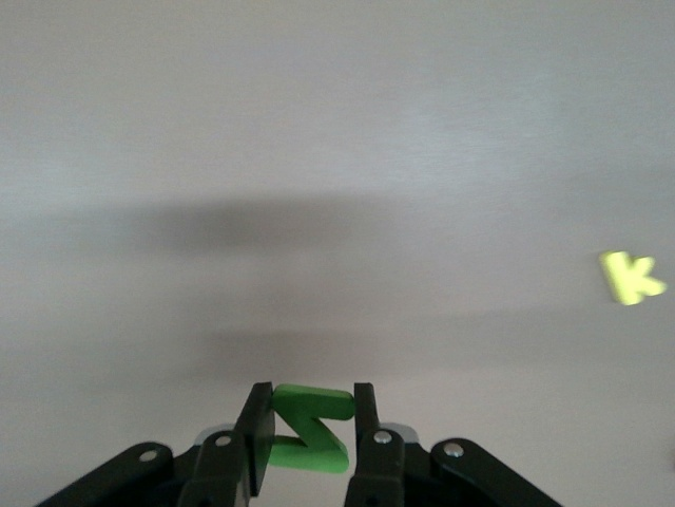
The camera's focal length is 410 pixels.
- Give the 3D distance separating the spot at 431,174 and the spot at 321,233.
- ~70mm
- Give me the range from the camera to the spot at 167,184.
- It's roughly 228mm from the lens.
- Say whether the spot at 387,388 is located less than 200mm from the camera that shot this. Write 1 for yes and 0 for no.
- 0
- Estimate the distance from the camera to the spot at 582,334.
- Its depth is about 242mm.
